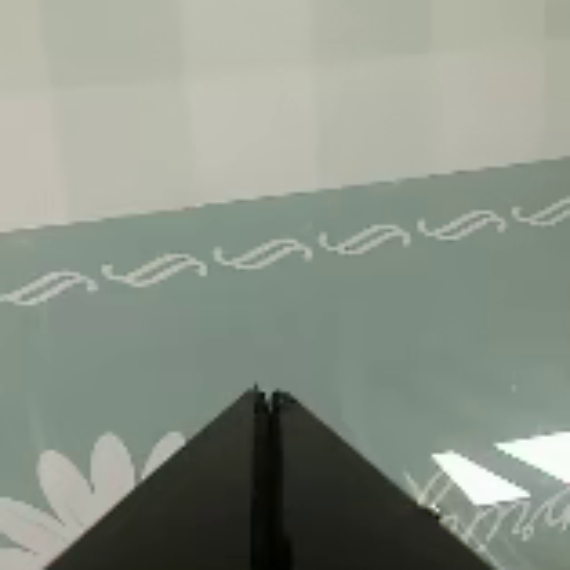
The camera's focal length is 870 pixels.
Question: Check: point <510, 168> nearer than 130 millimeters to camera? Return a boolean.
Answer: False

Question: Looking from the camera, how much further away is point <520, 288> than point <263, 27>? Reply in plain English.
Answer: Roughly 50 millimeters.

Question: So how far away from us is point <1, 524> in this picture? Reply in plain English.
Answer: 292 millimeters from the camera.

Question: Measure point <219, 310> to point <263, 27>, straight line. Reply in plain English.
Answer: 92 millimeters

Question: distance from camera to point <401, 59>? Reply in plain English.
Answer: 282 millimeters or so.

